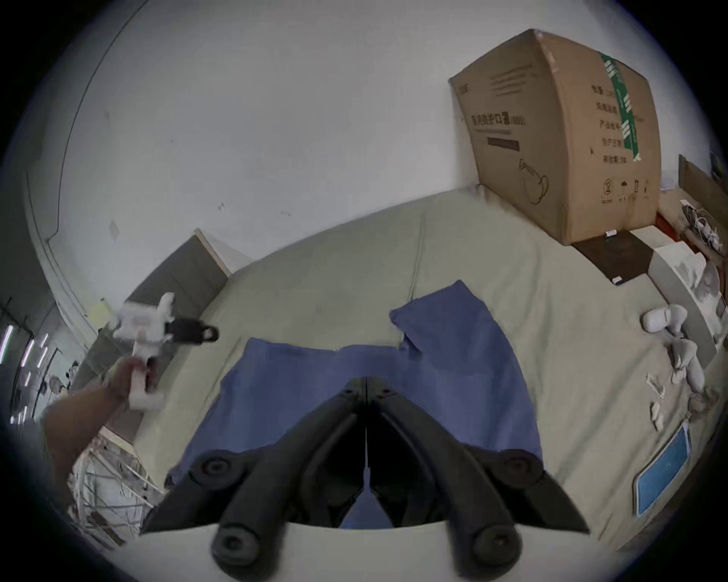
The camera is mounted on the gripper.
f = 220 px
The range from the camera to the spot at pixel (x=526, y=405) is 19.9 centimeters.
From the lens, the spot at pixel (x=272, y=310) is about 62.5 centimeters away.
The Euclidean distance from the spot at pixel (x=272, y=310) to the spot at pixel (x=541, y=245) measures 76.4 centimeters.
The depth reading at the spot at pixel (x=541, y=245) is 39.4 centimeters.
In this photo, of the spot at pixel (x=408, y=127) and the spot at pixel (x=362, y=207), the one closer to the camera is the spot at pixel (x=408, y=127).
